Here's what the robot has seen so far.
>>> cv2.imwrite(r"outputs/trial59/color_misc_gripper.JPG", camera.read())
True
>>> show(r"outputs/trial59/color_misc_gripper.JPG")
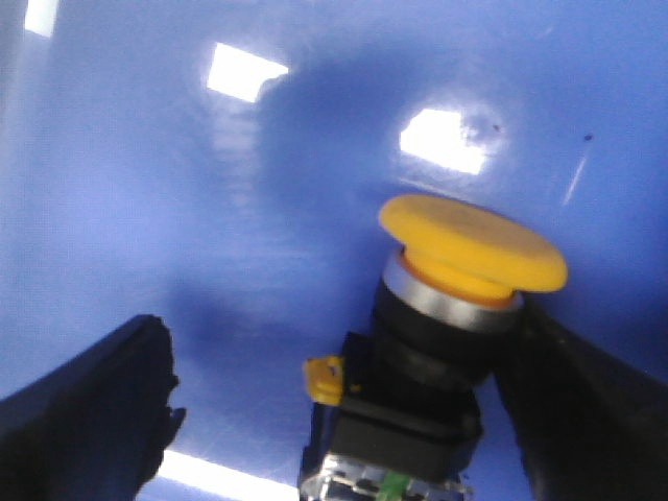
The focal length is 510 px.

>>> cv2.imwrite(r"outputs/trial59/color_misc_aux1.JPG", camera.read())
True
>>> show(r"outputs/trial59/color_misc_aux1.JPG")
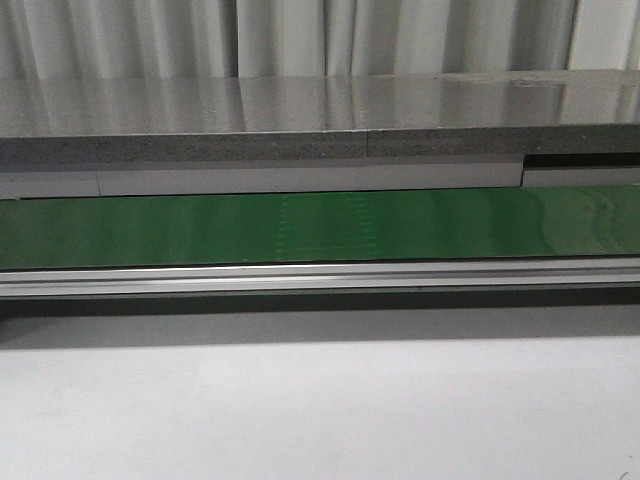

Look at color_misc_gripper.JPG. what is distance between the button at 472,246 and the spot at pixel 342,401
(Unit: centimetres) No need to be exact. 4
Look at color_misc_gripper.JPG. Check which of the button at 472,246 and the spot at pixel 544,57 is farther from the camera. spot at pixel 544,57
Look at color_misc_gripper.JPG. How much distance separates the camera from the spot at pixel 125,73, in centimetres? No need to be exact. 13
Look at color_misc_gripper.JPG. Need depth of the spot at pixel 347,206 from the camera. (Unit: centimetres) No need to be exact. 13
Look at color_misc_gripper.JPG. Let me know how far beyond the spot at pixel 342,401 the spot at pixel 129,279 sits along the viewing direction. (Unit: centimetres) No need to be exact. 4
